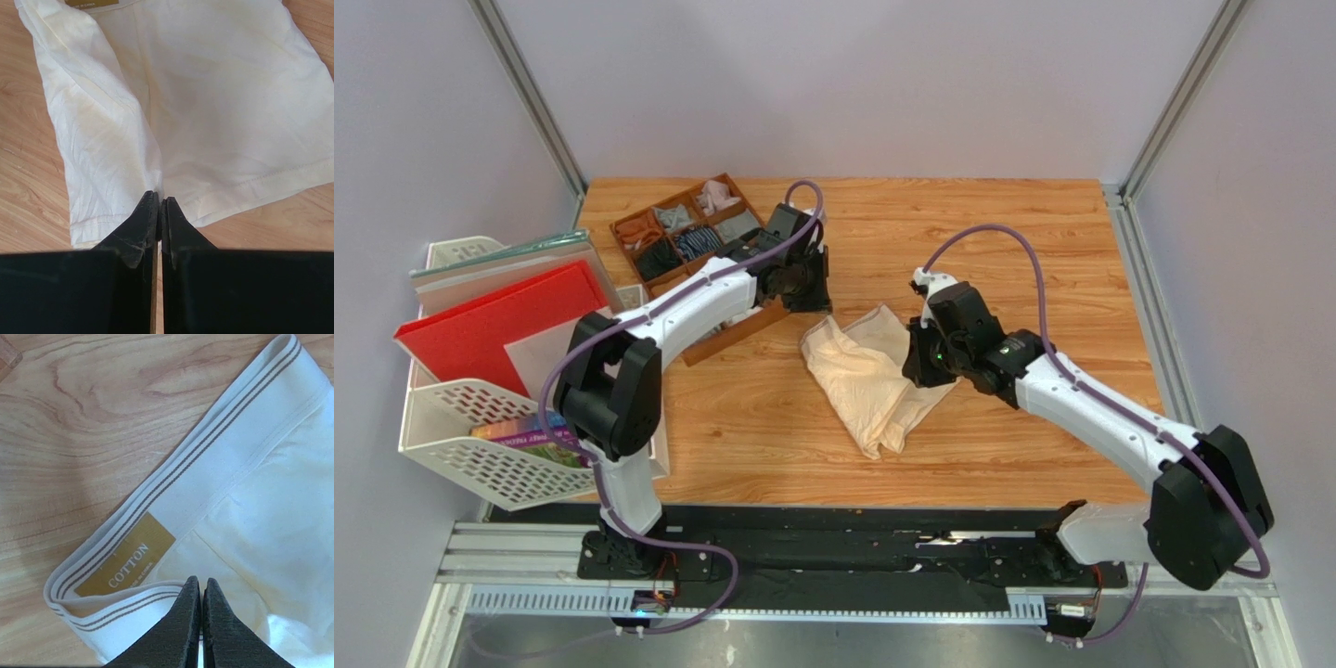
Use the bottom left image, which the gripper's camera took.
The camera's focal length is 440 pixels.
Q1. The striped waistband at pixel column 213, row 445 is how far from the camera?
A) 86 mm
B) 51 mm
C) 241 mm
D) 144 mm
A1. C

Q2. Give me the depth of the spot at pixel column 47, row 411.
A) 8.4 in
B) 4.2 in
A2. A

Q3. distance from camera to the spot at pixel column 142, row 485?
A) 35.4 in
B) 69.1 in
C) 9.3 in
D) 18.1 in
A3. C

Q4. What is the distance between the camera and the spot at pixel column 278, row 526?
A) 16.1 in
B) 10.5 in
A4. B

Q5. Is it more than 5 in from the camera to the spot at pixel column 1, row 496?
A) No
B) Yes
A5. B

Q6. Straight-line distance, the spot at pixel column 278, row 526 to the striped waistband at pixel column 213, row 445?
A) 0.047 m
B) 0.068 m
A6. B

